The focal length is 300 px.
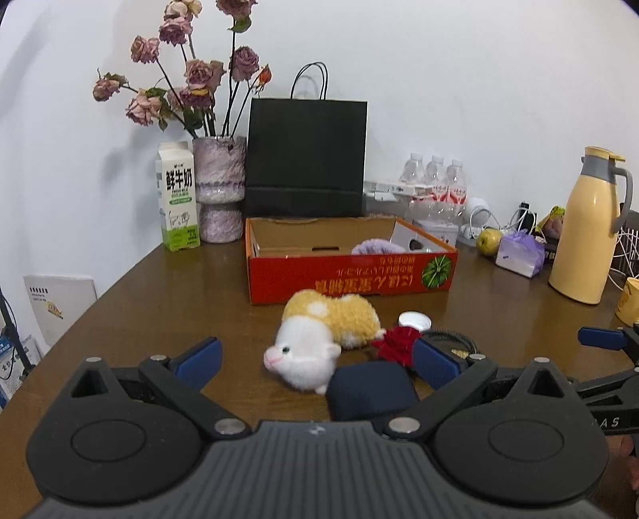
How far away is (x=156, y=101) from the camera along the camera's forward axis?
440 mm

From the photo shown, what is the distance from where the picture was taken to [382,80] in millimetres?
636

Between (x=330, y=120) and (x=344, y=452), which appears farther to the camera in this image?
(x=330, y=120)

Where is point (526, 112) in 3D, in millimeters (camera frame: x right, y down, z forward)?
(649, -480, 669)

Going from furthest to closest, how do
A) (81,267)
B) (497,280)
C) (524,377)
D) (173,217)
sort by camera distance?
(81,267) > (173,217) > (497,280) > (524,377)

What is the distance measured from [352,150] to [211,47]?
1.519ft

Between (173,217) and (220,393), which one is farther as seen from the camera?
(173,217)

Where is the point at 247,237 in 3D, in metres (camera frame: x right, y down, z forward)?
(-0.108, -0.044, 0.446)

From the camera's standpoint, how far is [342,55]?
1.991 feet

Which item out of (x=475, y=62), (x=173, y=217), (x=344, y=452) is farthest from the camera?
(x=475, y=62)

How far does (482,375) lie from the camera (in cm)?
7.9

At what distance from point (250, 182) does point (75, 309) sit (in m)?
0.811

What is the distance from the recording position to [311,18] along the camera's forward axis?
560 mm

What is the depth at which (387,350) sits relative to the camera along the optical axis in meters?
0.270

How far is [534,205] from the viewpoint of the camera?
0.783 metres

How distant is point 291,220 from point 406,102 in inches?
17.36

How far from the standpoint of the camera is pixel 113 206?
2.284ft

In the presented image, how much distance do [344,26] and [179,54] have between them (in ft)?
1.410

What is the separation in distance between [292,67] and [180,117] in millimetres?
297

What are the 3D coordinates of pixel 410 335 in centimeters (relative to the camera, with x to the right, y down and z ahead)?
(9.1, 6.8, 27.9)

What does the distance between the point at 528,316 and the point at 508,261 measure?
0.738 feet

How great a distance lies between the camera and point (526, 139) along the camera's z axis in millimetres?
702
